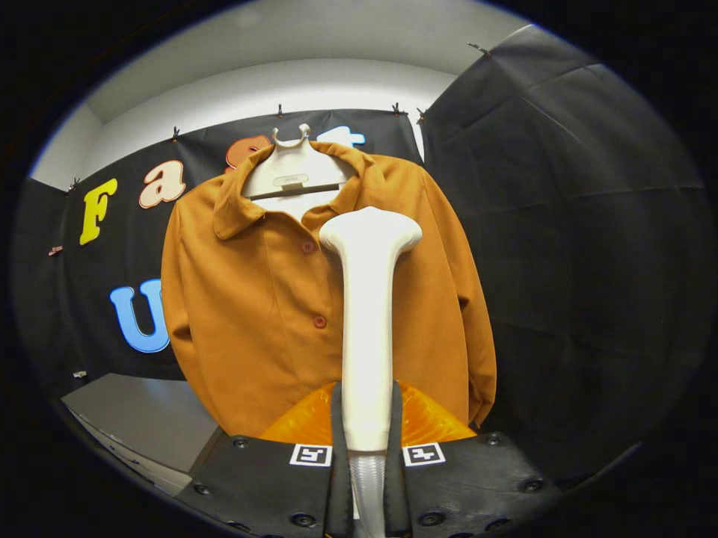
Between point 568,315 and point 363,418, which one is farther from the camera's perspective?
point 568,315

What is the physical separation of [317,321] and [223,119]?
1229 millimetres

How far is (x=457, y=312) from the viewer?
0.31 metres

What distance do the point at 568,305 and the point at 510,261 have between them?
0.811ft

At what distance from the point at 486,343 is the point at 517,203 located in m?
0.50

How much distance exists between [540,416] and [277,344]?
761mm

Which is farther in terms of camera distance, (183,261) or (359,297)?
(183,261)

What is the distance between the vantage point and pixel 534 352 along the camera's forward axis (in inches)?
20.24

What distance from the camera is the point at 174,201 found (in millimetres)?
742

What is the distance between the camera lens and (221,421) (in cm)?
23.9

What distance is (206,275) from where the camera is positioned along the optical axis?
0.27m

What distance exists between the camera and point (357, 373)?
0.12 meters

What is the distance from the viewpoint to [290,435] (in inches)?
2.89

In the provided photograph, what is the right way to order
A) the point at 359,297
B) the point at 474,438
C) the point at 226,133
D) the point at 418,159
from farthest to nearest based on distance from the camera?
the point at 418,159 → the point at 226,133 → the point at 359,297 → the point at 474,438

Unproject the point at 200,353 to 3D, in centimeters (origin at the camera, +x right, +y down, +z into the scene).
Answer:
(-20.9, 12.3, 25.3)

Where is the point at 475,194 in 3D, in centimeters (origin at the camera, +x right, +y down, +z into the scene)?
(41.2, -31.1, 77.1)

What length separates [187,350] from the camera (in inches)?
9.93

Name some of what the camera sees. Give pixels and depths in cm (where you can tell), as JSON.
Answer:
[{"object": "pale plastic hanger", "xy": [292, 175]}, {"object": "collar", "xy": [236, 214], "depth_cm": 27.0}, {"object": "ribbed translucent hose", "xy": [367, 478]}]
